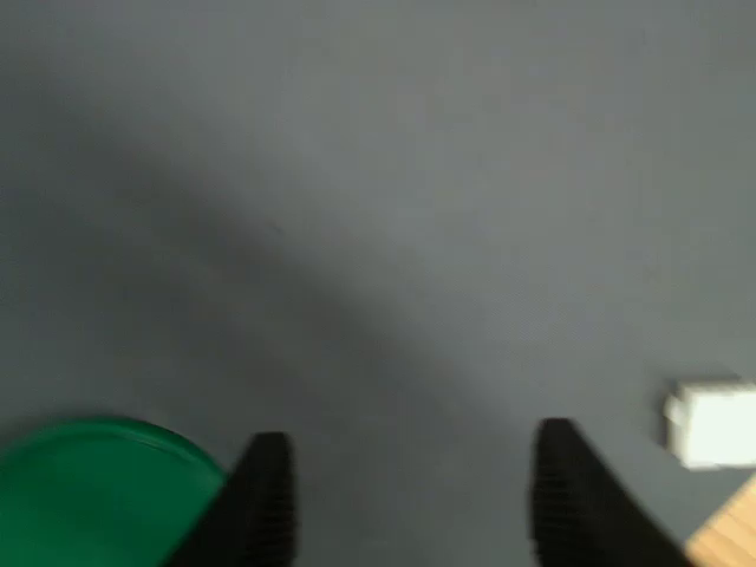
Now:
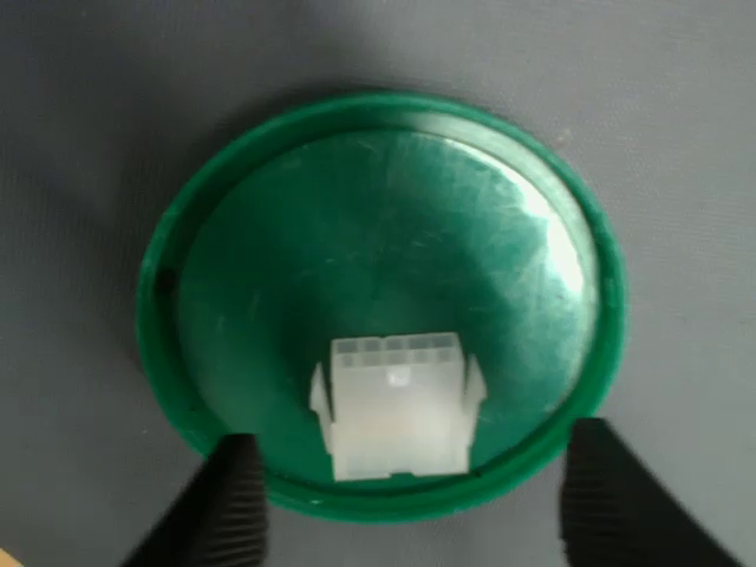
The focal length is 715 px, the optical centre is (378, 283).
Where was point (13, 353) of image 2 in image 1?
out of view
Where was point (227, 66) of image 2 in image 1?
out of view
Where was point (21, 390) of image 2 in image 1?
out of view
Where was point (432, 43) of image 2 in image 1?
[82, 402]
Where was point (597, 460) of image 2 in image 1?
on the gripper
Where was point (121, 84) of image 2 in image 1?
out of view
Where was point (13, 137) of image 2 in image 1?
out of view
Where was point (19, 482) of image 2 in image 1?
out of view
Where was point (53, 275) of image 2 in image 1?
out of view
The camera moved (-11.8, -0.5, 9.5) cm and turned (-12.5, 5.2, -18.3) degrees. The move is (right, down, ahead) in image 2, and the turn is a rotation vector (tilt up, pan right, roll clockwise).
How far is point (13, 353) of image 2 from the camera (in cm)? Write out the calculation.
Match in image 1: out of view, so can't triangulate
Depth ≈ 14.0 cm
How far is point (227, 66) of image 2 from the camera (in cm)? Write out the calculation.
Match in image 1: out of view, so can't triangulate
Depth ≈ 11.6 cm
